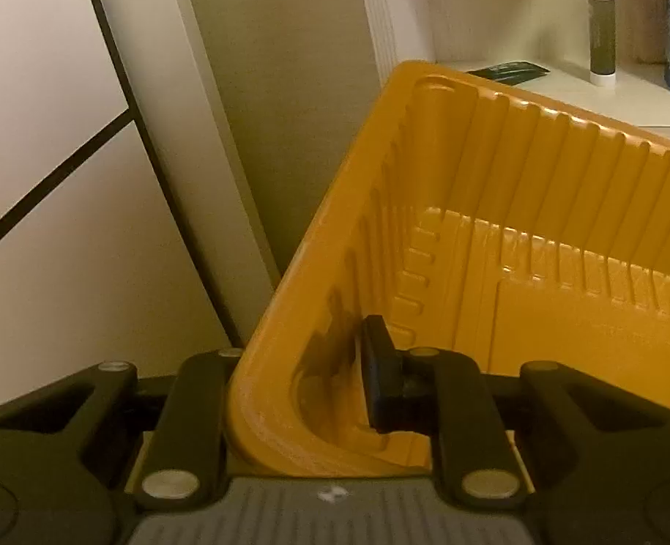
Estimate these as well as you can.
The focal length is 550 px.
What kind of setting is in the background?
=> It is an indoor space with pale panels, a plain wall and a light shelf-like surface.
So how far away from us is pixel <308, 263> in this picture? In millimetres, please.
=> That's 135 millimetres.
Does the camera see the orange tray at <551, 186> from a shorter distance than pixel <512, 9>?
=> Yes.
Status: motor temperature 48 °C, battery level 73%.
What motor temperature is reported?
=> 48 °C
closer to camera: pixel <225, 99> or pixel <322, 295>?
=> The nearer one is pixel <322, 295>.
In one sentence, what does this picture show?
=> It shows a dark gripper with its fingers on either side of the edge of a ribbed orange plastic bin indoors.
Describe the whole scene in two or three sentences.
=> A black two-fingered gripper reaches in from the bottom of the view, with the rim of a glossy orange plastic bin between its fingers. The bin has ribbed inner walls and looks empty in the part that can be seen. Behind it are pale panels with dark seams on the left and a light shelf-like surface holding a few small items at the upper right.
